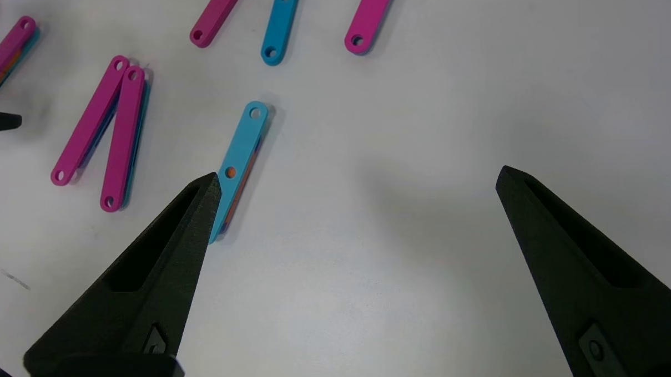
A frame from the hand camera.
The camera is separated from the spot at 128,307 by 69 millimetres.
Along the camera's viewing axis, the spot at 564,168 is 241 millimetres out.
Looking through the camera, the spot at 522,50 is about 259 millimetres away.
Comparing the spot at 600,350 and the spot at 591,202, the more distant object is the spot at 591,202.
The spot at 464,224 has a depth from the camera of 248 millimetres.
